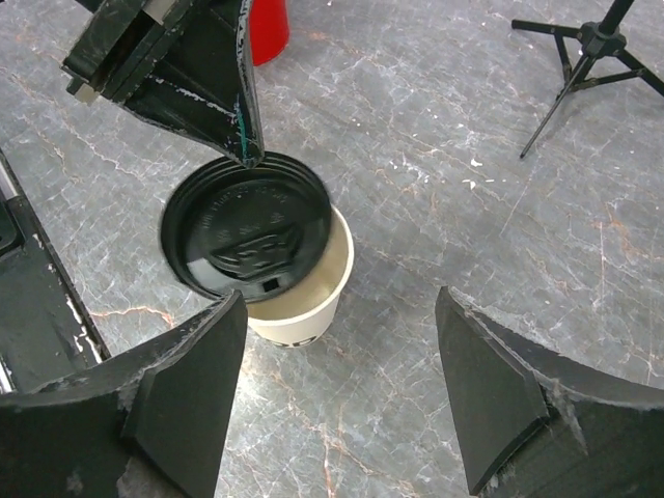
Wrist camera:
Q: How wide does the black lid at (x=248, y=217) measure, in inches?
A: 3.5 inches
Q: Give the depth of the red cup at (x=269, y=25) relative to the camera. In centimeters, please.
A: 45.1 centimeters
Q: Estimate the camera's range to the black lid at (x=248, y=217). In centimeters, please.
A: 25.0 centimeters
